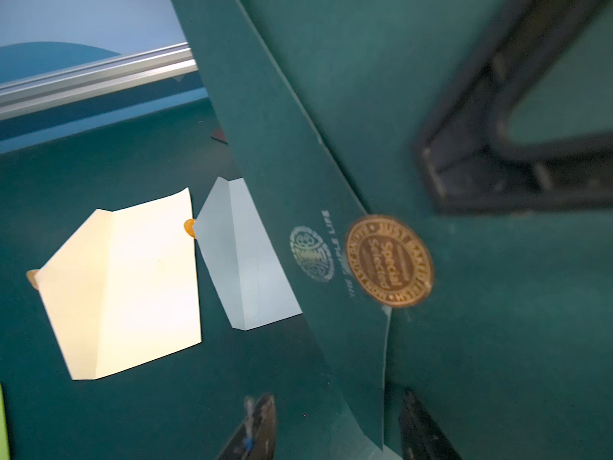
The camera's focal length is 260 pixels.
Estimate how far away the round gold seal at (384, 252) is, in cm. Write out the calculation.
True size: about 2.6 cm
Opposite edges: (362, 218), (417, 303)
Size in pixels = sqrt((417 - 362)^2 + (303 - 218)^2) = 101 px
Distance from the camera = focal length * true size / size in pixels = 260 * 2.6 / 101 = 6.7 cm
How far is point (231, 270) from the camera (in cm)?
30.8
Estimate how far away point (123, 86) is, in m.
0.391
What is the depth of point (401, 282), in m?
0.069
